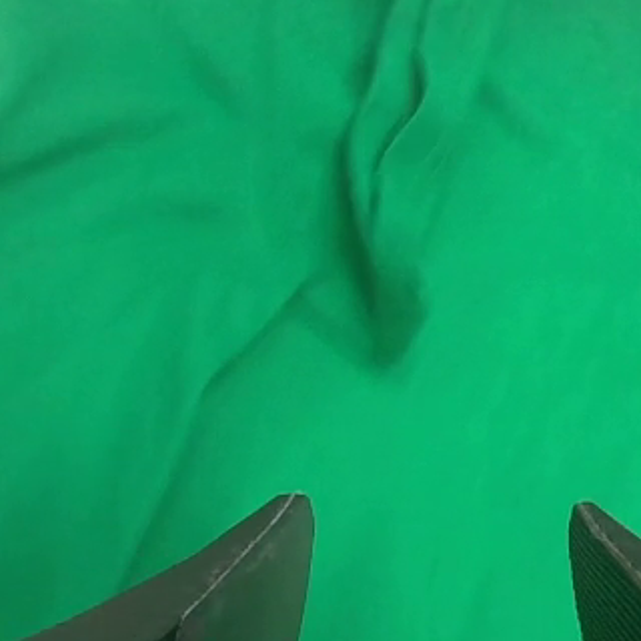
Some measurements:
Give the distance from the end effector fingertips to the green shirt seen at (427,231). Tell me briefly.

The fingertips are 5.6 in from the green shirt.

